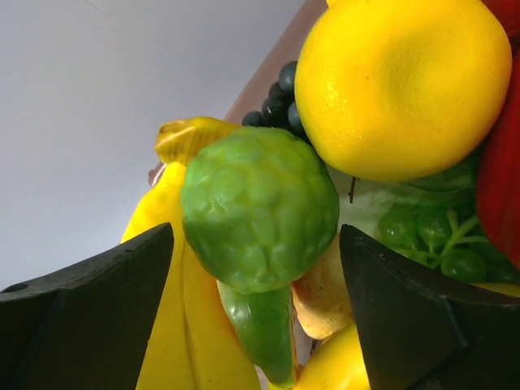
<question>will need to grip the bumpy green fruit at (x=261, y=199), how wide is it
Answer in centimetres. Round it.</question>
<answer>I'd say 6 centimetres.</answer>
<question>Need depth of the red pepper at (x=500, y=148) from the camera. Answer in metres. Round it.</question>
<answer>Maybe 0.11 metres.</answer>
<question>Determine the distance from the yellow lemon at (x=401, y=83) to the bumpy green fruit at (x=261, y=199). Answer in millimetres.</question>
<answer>They're about 61 millimetres apart.</answer>
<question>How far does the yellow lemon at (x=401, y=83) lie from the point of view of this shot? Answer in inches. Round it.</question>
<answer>Somewhere near 4 inches.</answer>
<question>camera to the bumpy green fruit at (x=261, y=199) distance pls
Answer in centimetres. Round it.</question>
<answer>Looks like 12 centimetres.</answer>
